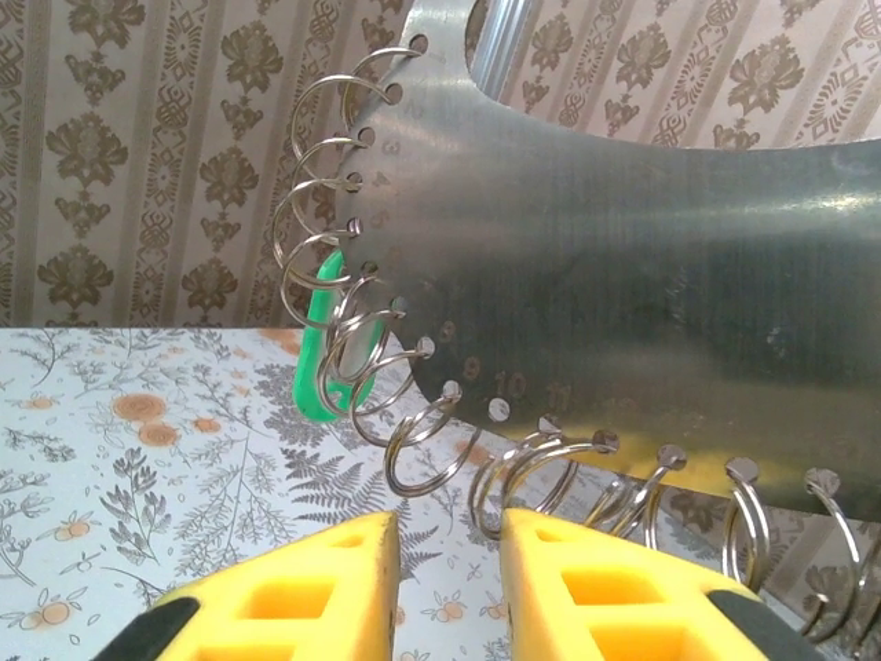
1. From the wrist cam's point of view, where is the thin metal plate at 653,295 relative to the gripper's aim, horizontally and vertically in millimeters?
right 31; up 42
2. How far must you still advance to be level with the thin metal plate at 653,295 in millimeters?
7
